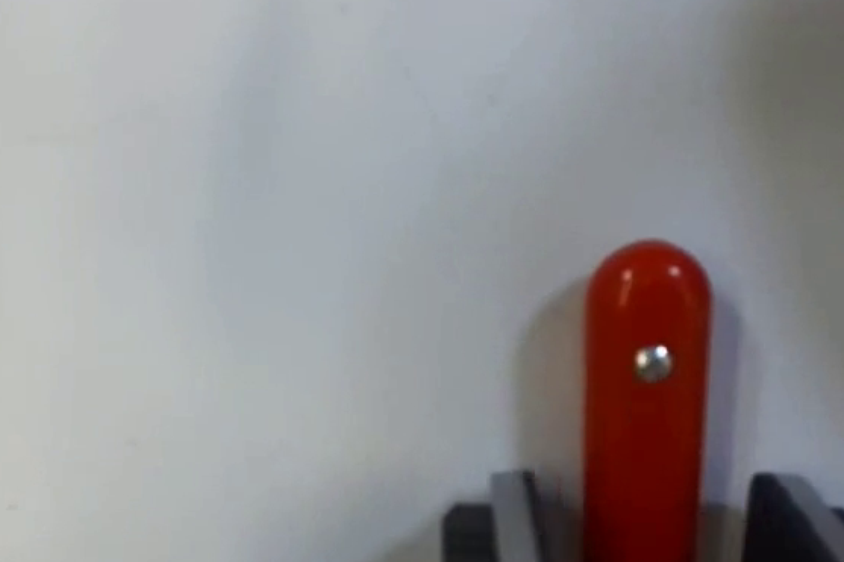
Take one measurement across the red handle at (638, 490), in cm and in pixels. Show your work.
Real size ≈ 1.7 cm
Edge pixels: (585, 490), (699, 492)
Apparent size = √((699 − 585)² + (492 − 490)²) = 114 px
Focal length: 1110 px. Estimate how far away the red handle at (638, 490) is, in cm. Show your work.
Depth = focal length × real size ÷ apparent size = 1110 × 1.7 ÷ 114 = 16.6 cm
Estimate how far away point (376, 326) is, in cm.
16.8
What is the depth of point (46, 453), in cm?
17.0
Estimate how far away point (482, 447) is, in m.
0.172
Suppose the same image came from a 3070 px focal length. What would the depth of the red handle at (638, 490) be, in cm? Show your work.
Depth = focal length × real size ÷ apparent size = 3070 × 1.7 ÷ 114 = 45.8 cm
